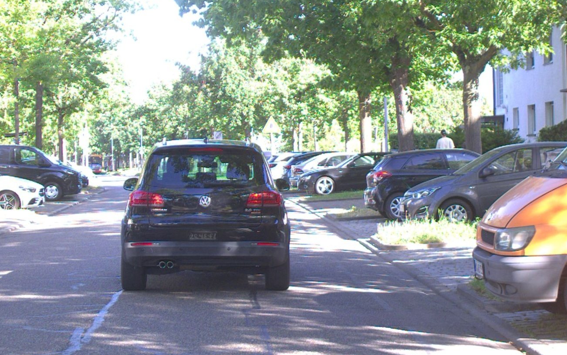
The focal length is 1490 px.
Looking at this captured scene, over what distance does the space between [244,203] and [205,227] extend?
0.48 m

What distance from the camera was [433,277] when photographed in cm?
1835

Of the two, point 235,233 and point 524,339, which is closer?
point 524,339

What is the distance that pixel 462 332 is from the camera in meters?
12.9

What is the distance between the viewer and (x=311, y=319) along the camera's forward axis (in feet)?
44.9

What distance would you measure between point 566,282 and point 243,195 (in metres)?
4.41

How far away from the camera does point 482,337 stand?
1264 cm

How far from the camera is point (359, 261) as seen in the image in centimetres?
2111

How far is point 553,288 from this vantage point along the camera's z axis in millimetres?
11731

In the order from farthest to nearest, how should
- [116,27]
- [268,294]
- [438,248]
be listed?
[116,27], [438,248], [268,294]

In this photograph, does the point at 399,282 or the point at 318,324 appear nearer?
the point at 318,324

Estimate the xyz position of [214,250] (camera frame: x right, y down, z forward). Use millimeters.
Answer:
(-704, 741, 15118)

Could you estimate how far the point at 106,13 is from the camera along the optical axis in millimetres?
61743

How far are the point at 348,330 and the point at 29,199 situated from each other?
28907 millimetres

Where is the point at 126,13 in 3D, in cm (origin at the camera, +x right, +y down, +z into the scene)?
(-664, -685, 6284)

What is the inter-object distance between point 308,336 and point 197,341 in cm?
103

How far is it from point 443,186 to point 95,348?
1546 cm

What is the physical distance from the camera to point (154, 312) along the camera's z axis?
14.3 meters

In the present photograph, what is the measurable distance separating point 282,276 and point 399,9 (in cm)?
1960

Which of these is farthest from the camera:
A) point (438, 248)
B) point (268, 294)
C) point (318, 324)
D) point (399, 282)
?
point (438, 248)

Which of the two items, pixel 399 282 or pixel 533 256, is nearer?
pixel 533 256

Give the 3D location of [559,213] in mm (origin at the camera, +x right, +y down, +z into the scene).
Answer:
(2180, 283, 11837)

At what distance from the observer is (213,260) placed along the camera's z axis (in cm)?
1520
